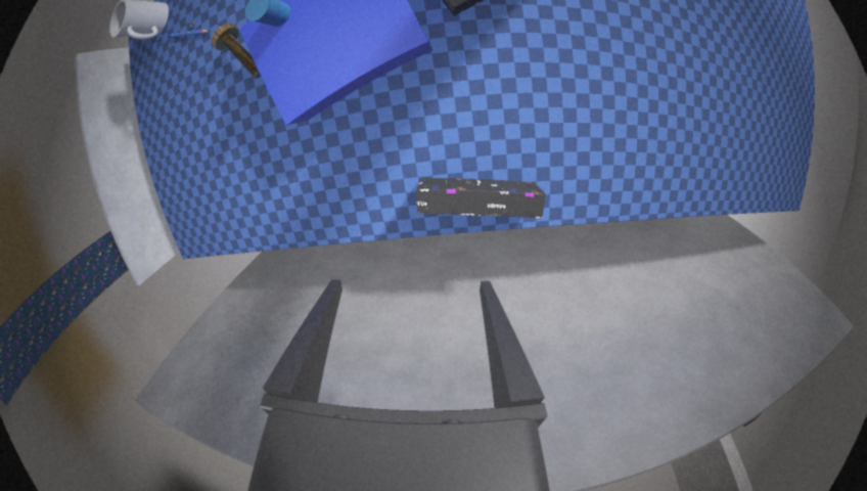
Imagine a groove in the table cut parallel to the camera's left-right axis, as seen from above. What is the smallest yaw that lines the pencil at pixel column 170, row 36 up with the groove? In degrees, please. 16°.
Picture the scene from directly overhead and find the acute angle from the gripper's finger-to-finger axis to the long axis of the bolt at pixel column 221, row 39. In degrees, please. 49°.
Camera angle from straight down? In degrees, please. 29°.
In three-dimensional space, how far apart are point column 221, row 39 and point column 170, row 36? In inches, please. 7.8 inches.
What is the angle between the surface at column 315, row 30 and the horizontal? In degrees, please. 0°.
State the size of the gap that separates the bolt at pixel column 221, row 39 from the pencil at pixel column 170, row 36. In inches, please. 2.3 inches.
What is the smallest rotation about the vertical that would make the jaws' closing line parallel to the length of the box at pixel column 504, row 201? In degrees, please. 1°.
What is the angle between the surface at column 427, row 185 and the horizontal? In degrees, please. 88°.
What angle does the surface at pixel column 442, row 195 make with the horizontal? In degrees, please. 1°.
